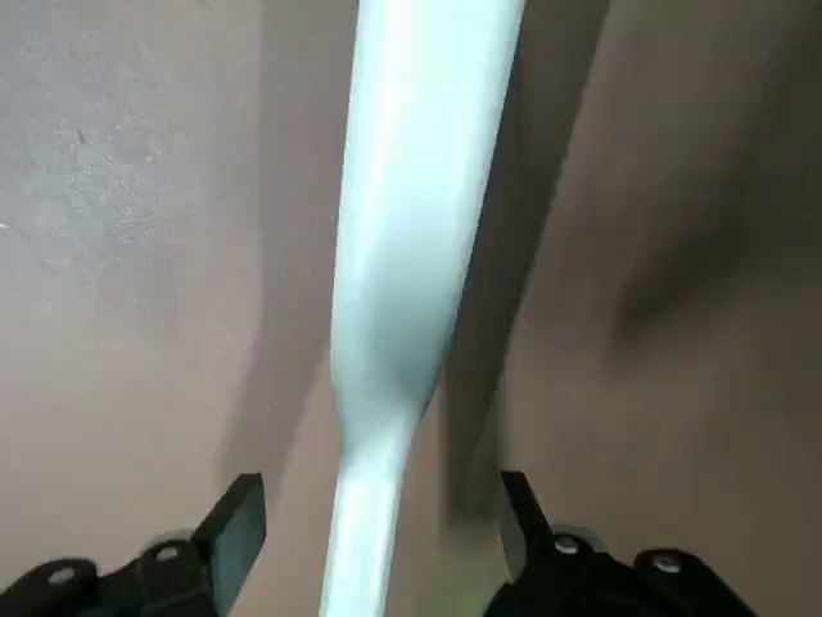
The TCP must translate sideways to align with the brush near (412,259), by 9 mm right.
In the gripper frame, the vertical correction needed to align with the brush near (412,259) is 70 mm up.
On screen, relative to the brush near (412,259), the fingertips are lower.
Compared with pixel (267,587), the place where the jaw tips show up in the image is higher.
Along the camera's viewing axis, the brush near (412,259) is 137 mm out.
